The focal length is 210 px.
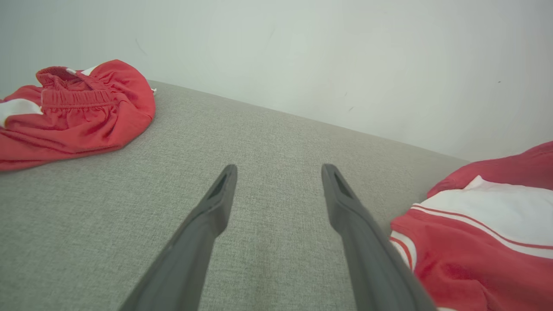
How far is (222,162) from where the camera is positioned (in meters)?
0.244

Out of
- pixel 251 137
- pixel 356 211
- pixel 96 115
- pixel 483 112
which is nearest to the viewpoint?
pixel 356 211

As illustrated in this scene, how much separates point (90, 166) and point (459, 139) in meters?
0.919

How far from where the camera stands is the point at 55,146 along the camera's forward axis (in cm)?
18.5

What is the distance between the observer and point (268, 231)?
19.1cm

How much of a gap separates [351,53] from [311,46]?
107 millimetres

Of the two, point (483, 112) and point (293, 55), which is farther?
point (483, 112)

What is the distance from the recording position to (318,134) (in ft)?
1.240

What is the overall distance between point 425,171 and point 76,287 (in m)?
0.474

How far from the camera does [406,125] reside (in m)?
0.646

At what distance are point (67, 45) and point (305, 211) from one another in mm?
736

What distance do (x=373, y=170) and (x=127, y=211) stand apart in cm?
31.3

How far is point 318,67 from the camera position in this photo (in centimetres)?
56.0

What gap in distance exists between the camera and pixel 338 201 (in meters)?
0.083

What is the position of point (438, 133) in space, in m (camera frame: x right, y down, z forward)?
(0.520, -0.101, 0.658)

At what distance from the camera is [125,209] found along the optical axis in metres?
0.174

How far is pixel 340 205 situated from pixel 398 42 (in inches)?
24.76

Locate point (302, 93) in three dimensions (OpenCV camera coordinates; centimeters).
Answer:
(7.3, -20.4, 59.5)

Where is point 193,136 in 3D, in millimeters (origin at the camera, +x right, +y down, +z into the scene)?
(-108, -36, 271)

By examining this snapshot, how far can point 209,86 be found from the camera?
578mm

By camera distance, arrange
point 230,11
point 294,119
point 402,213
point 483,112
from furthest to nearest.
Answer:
point 483,112 → point 230,11 → point 294,119 → point 402,213

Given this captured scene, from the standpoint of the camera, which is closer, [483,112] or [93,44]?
[93,44]

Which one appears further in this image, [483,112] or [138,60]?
[483,112]
